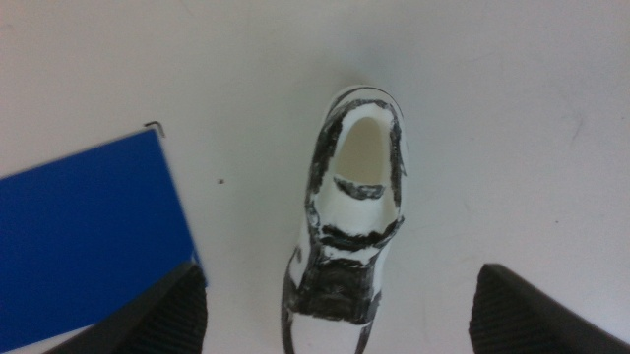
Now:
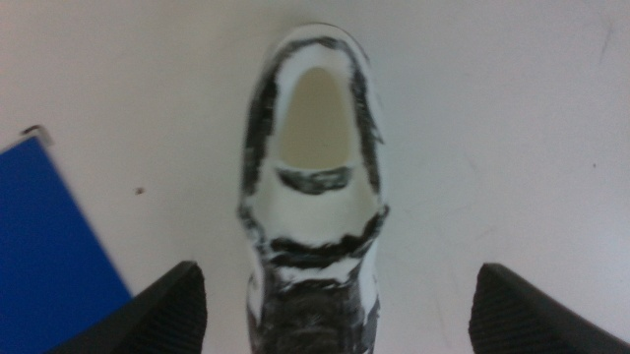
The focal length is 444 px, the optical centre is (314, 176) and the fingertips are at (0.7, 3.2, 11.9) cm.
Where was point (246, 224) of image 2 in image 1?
[309, 212]
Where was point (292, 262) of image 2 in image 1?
[334, 243]
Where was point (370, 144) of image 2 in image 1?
[397, 174]
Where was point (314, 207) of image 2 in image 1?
[356, 208]
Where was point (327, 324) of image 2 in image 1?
[346, 294]
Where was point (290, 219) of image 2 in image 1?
[338, 214]
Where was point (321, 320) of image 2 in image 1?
[343, 290]
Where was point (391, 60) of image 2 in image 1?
[418, 118]
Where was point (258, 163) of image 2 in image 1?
[322, 174]
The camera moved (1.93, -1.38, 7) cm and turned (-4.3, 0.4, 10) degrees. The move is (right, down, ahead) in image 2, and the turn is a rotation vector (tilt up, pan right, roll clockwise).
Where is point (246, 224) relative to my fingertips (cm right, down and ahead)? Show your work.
In image 1: (309, 212)
Lens distortion: small
Corrected for the turn = (309, 212) rotated by (4.3, -0.4, -10) degrees = (309, 179)
Disparity in x = 309 - 246 = 63 px
Pixels from centre = 309 - 314 = -5 px
Depth = (focal length * move right - pixels from centre * move ahead) / disparity = (444 * 1.93 - (-5) * 7) / 63 = (856.92 - (-35)) / 63 = 891.92 / 63 = 14.2 cm
Right of the camera = (x - centre x) * depth / focal length = (246 - 314) * 14.2 / 444 = -2.2 cm
Down from the camera = (y - centre y) * depth / focal length = (224 - 176) * 14.2 / 444 = 1.5 cm
From the fingertips = (right, down, depth) - fingertips = (-2.2, 1.5, 14.2) - (0.7, 3.2, 11.9) = (-2.9, -1.7, 2.3) cm
Between the fingers? no
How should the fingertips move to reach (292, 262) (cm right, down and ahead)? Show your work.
In image 1: (334, 243)
Lens distortion: small
Corrected for the turn = (334, 243) rotated by (4.3, -0.4, -10) degrees = (339, 205)
Disparity in y = 205 - 262 = -57 px
Pixels from centre = 205 - 176 = 29 px
Depth = (focal length * move down - pixels from centre * move ahead) / disparity = (444 * (-1.38) - 29 * 7) / (-57) = (-612.72 - 203) / (-57) = -815.72 / (-57) = 14.3 cm
Right of the camera = (x - centre x) * depth / focal length = (292 - 314) * 14.3 / 444 = -0.7 cm
Down from the camera = (y - centre y) * depth / focal length = (262 - 176) * 14.3 / 444 = 2.8 cm
From the fingertips = (right, down, depth) - fingertips = (-0.7, 2.8, 14.3) - (0.7, 3.2, 11.9) = (-1.4, -0.4, 2.4) cm
Between the fingers? no
